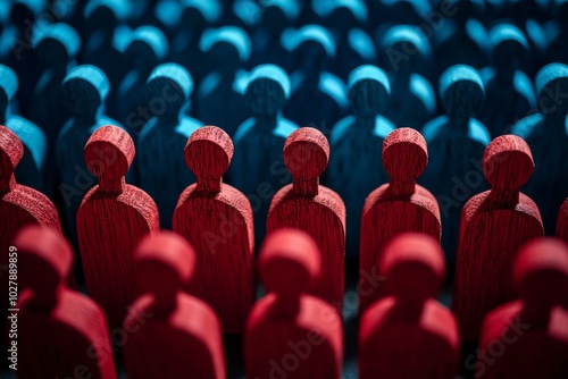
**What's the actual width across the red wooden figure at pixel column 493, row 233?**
2.0 centimetres

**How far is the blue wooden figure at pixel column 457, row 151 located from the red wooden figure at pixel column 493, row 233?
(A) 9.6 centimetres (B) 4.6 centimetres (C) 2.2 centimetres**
B

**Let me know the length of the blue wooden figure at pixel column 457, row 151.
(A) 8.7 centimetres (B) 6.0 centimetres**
B

